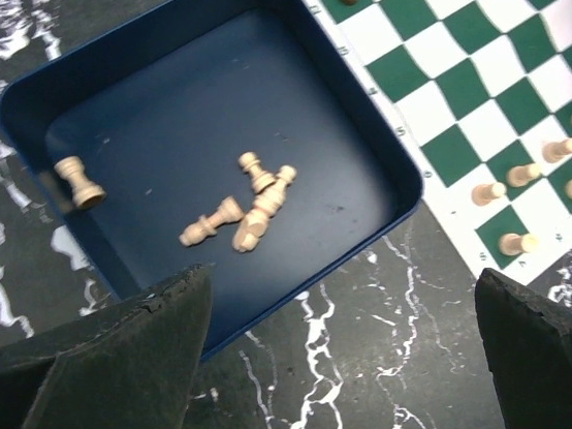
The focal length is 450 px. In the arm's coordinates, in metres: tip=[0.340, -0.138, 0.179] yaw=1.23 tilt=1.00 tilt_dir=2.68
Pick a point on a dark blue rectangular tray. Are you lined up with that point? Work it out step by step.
Dark blue rectangular tray: pixel (216, 80)
Where the gripper would land if lowered vertically: (303, 276)
Gap right in the picture ≈ -0.063 m
Gap up in the picture ≈ 0.135 m
Picture right, in the arm's axes = (cos(yaw), sin(yaw)) = (cos(1.23), sin(1.23)) = (0.334, 0.942)
Picture up, in the arm's axes = (-sin(yaw), cos(yaw)) = (-0.942, 0.334)
Move = gap right × picture right + gap up × picture up = -0.063 × (0.334, 0.942) + 0.135 × (-0.942, 0.334) = (-0.148, -0.014) m
New position = tip + move = (0.340, -0.138) + (-0.148, -0.014) = (0.192, -0.152) m
Length of the move = √((-0.148)² + (-0.014)²) = 0.149 m
Lined up (within 0.02 m)? 0.149 ≥ 0.02, so no
